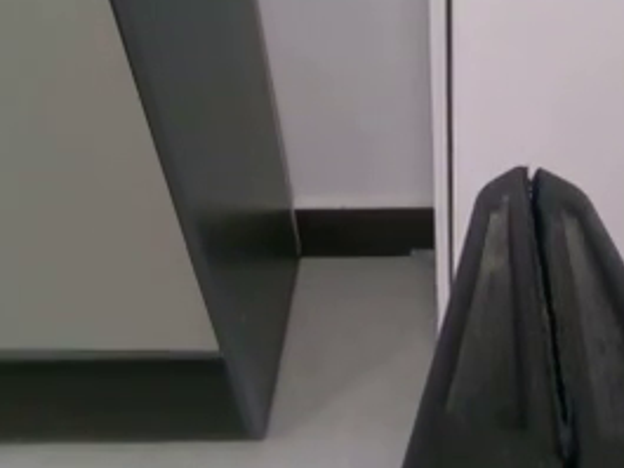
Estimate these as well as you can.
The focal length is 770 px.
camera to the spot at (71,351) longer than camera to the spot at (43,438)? No.
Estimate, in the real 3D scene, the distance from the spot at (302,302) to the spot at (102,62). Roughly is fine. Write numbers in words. Sixteen inches.
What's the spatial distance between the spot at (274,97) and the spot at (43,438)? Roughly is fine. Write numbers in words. Fourteen inches.
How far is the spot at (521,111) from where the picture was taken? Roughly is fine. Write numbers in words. Seventeen inches.
